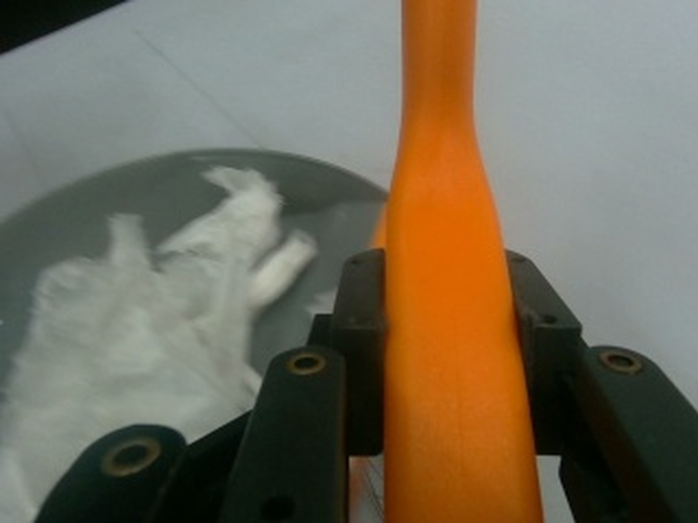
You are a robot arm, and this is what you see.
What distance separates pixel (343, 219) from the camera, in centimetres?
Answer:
Around 20.0cm
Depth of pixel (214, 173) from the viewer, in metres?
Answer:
Around 0.221m
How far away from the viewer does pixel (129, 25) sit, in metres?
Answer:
Around 0.328m
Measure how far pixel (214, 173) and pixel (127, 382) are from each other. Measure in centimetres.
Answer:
Around 9.8cm
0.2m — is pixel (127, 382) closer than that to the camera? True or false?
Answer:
True
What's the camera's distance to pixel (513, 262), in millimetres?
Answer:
Around 97mm
